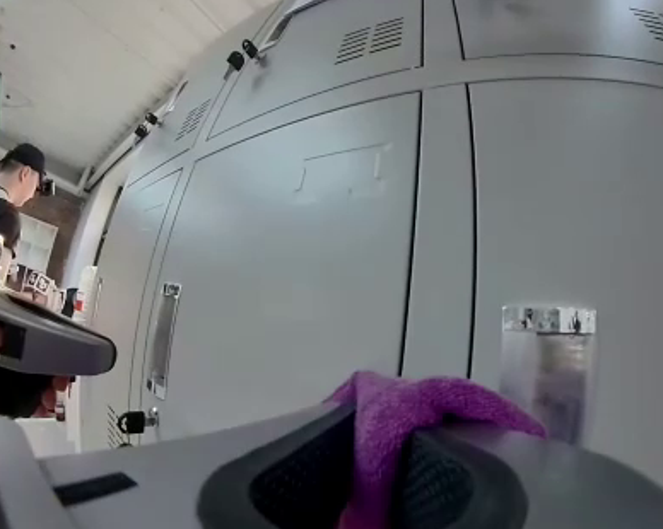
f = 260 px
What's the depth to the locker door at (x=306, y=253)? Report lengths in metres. Around 0.159 metres.
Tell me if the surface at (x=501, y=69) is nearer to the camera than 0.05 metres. No.
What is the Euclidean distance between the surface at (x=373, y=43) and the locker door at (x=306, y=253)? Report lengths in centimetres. That's roughly 21.2 centimetres.
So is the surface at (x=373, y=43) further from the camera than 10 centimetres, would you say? Yes.
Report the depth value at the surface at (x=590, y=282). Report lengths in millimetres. I'd estimate 77 millimetres.
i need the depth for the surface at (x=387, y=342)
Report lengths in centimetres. It's roughly 11.8 centimetres from the lens.
